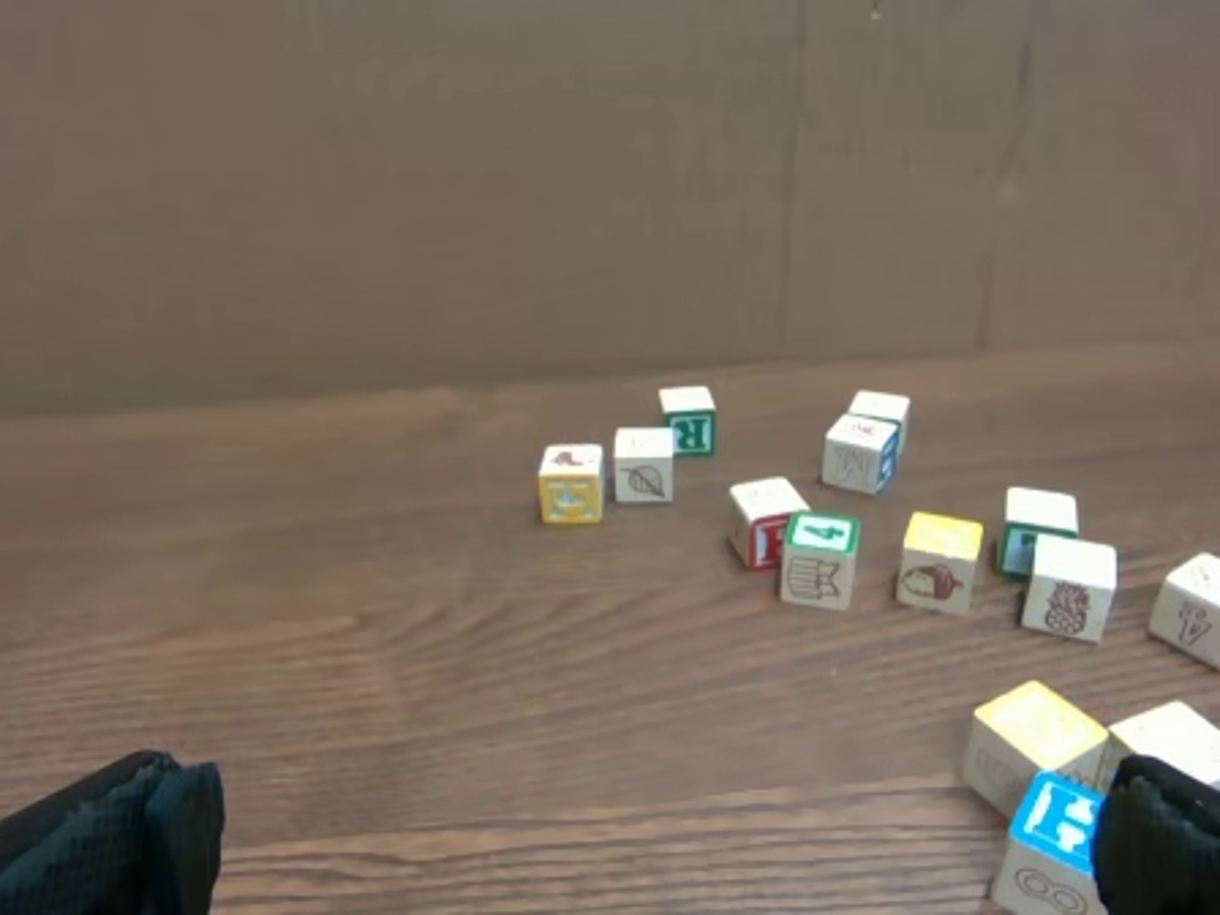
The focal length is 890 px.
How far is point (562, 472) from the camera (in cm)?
44.1
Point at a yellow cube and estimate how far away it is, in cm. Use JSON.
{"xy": [1036, 733], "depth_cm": 27.9}
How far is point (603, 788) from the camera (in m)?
0.305
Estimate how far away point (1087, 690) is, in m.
0.337
